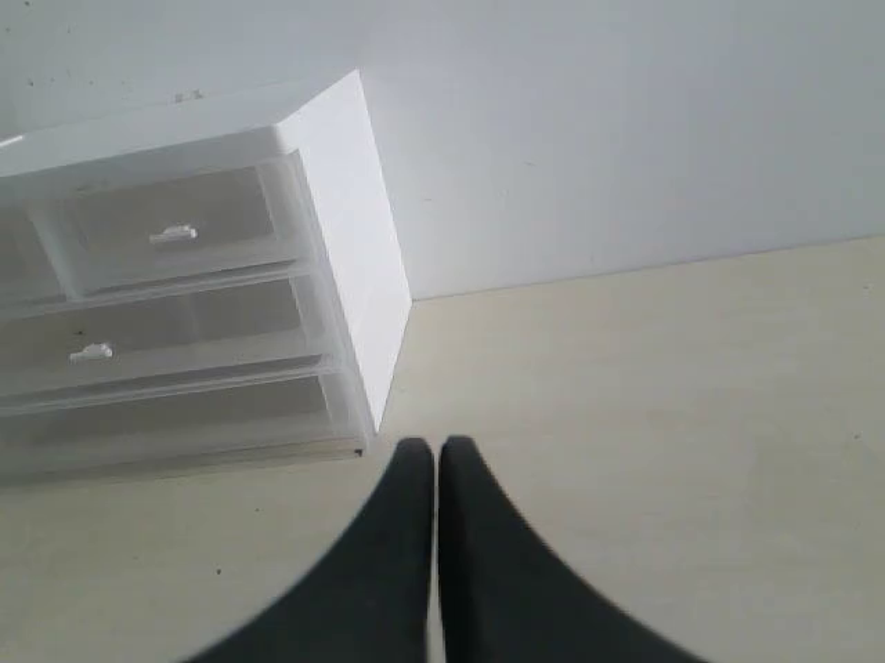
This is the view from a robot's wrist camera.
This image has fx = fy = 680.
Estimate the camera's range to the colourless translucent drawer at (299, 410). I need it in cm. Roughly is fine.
Around 50 cm
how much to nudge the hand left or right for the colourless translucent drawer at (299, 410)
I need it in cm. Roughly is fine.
10 cm left
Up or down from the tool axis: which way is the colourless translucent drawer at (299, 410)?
Down
